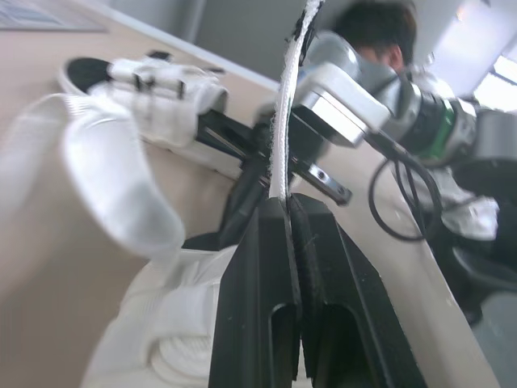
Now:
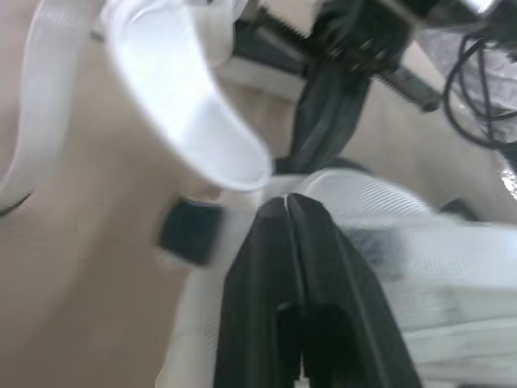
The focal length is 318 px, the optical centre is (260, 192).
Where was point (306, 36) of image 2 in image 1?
[246, 138]
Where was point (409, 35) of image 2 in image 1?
[317, 149]
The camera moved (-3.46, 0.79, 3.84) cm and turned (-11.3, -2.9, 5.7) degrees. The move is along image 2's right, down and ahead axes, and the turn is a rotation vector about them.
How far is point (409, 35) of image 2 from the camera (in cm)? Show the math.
Match in image 1: (317, 149)
Lens distortion: small
Corrected for the turn = (317, 149) rotated by (11.3, 2.9, -5.7) degrees = (329, 75)
Parallax in x = 329 - 409 = -80 px
Pixels from centre = 329 - 260 = 69 px
Depth = (focal length × move right - pixels from centre × move ahead) / parallax = (318 × (-3.46) - 69 × 3.84) / (-80) = (-1100.28 - 264.96) / (-80) = -1365.24 / (-80) = 17.1 cm
